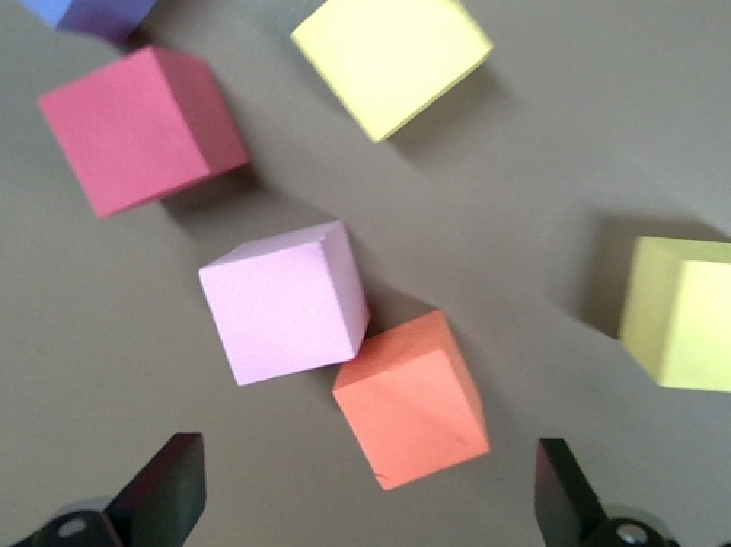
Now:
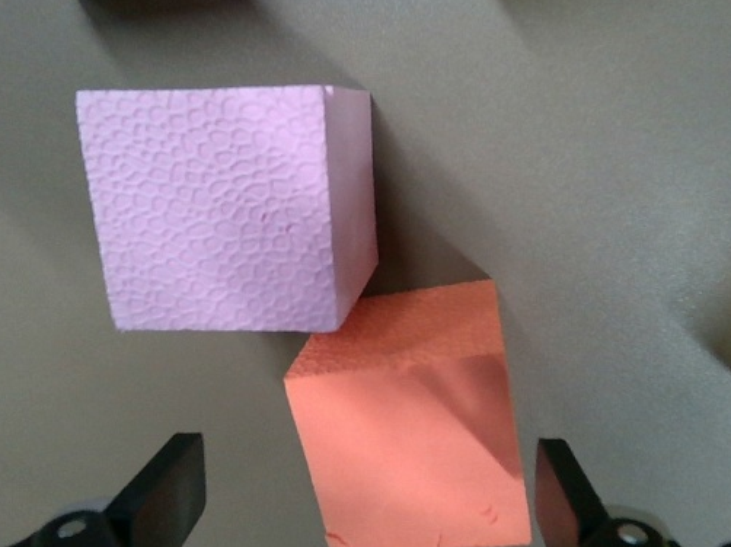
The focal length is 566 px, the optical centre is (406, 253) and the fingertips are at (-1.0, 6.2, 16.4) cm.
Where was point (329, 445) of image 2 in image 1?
[366, 422]
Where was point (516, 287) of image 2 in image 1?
[454, 309]
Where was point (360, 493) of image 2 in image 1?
[389, 446]
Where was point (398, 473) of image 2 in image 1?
[406, 429]
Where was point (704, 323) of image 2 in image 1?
[570, 304]
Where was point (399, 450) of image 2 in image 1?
[404, 415]
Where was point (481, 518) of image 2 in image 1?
[458, 444]
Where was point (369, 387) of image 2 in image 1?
[379, 384]
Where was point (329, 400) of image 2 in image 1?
[360, 397]
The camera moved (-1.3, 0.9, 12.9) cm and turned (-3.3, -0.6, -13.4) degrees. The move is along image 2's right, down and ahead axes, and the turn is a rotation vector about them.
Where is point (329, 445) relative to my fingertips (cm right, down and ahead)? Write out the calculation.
Match in image 1: (366, 422)
Lens distortion: small
With the camera's turn undone = (366, 422) rotated by (3.3, 0.6, 13.4) degrees = (339, 374)
Shift in y = 374 − 445 = -71 px
Pixels from centre = 374 − 253 = 121 px
Depth = (focal length × move down − pixels from centre × move ahead) / shift = (566 × 0.9 − 121 × 12.9) / (-71) = (509.4 − 1560.9) / (-71) = -1051.5 / (-71) = 14.8 cm
Right of the camera = (x − centre x) × depth / focal length = (329 − 406) × 14.8 / 566 = -2.0 cm
Down from the camera = (y − centre y) × depth / focal length = (445 − 253) × 14.8 / 566 = 5.0 cm
From the fingertips = (right, down, depth) − fingertips = (-2.0, 5.0, 14.8) − (-1.0, 6.2, 16.4) = (-1.0, -1.2, -1.6) cm
Between the fingers? maybe
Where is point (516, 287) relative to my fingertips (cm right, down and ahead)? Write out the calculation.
Match in image 1: (454, 309)
Lens distortion: small
With the camera's turn undone = (454, 309) rotated by (3.3, 0.6, 13.4) degrees = (449, 287)
Shift in x = 449 − 516 = -67 px
Pixels from centre = 449 − 406 = 43 px
Depth = (focal length × move right − pixels from centre × move ahead) / shift = (566 × (-1.3) − 43 × 12.9) / (-67) = (-735.8 − 554.7) / (-67) = -1290.5 / (-67) = 19.3 cm
Right of the camera = (x − centre x) × depth / focal length = (516 − 406) × 19.3 / 566 = 3.8 cm
Down from the camera = (y − centre y) × depth / focal length = (287 − 253) × 19.3 / 566 = 1.2 cm
From the fingertips = (right, down, depth) − fingertips = (3.8, 1.2, 19.3) − (-1.0, 6.2, 16.4) = (4.8, -5.0, 2.9) cm
Between the fingers? no
